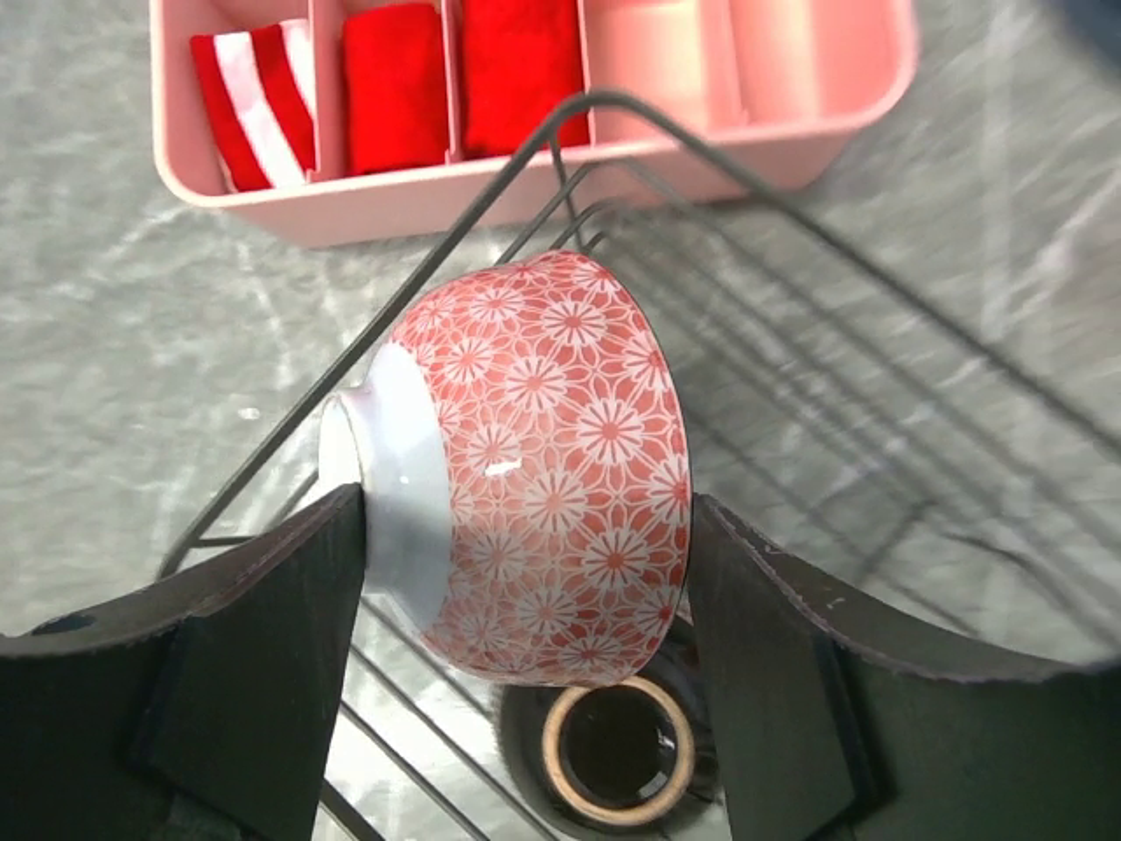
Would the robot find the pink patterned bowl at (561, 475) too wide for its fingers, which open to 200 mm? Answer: no
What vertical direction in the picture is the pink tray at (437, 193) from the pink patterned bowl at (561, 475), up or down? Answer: up
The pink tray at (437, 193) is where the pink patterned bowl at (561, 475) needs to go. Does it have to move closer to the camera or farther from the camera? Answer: farther
